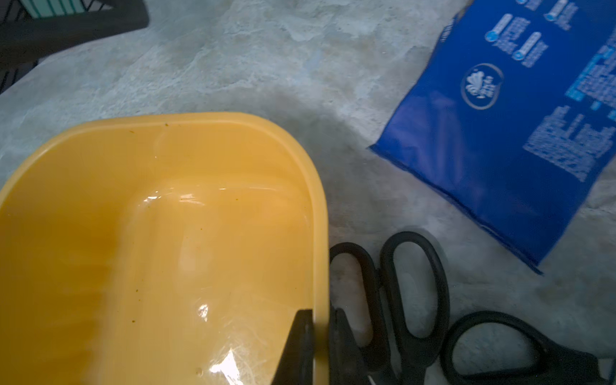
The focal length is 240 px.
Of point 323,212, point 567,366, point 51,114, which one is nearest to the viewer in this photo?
point 323,212

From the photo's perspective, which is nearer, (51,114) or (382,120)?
(382,120)

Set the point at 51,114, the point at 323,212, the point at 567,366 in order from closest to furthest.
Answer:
the point at 323,212 < the point at 567,366 < the point at 51,114

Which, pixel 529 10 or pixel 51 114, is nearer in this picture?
pixel 529 10

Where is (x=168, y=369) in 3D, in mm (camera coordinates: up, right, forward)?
(-96, -81, 146)

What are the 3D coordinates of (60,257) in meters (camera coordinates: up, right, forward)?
(-0.034, -0.141, 0.142)

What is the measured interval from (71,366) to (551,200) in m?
0.279

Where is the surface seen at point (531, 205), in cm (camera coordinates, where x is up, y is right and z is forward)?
(-0.7, 12.3, 13.0)

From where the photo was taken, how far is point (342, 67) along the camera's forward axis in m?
0.178

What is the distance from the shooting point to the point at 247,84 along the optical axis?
0.612 feet

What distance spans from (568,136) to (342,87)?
13.3 cm

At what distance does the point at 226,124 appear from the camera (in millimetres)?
115

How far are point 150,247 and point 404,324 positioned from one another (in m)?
0.163

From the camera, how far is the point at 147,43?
0.211 meters

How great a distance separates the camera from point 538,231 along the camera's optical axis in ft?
0.427

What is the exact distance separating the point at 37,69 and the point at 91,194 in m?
0.172

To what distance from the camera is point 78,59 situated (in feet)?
0.714

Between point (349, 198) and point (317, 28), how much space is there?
0.432 ft

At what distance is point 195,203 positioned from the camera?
0.539 feet

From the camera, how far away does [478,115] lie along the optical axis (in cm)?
13.6

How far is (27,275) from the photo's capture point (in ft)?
0.425

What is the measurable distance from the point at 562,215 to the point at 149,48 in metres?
0.315

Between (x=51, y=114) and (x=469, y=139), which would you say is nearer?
(x=469, y=139)
